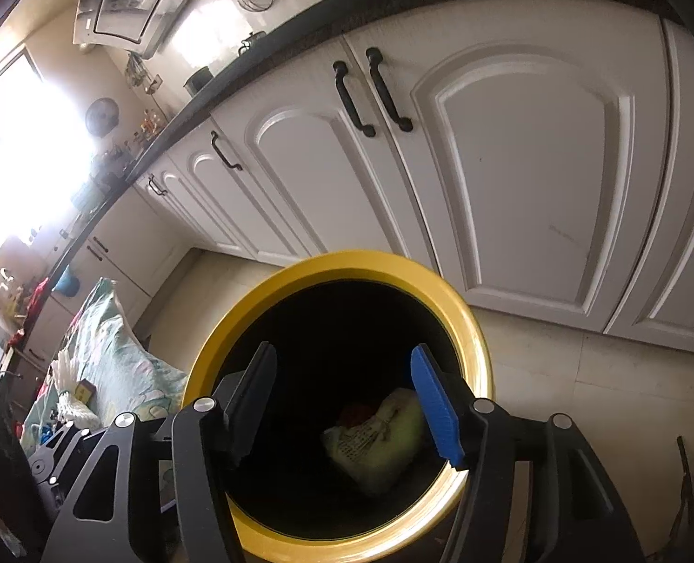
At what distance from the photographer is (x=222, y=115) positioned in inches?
19.50

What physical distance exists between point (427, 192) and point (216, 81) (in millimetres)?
430

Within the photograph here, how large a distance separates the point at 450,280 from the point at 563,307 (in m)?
0.258

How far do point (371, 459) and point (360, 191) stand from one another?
43.8 centimetres

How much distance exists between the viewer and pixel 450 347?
0.641 ft

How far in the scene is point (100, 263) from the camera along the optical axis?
3.860ft

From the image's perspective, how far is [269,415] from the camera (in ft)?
1.027

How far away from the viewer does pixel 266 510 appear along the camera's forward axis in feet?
0.572

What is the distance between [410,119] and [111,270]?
67.65 inches

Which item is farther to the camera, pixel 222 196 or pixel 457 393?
pixel 222 196

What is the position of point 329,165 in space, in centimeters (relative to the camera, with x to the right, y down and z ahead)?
(-3.2, -21.2, 48.9)

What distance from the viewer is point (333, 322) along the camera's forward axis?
314mm

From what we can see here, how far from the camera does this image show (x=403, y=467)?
281 mm

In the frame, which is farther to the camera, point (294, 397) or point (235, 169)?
point (235, 169)

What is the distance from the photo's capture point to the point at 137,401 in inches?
8.28

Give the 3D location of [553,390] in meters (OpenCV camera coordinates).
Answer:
(0.469, 0.248, 0.487)

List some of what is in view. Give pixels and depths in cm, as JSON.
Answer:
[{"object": "paper", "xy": [370, 439], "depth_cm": 31.6}]
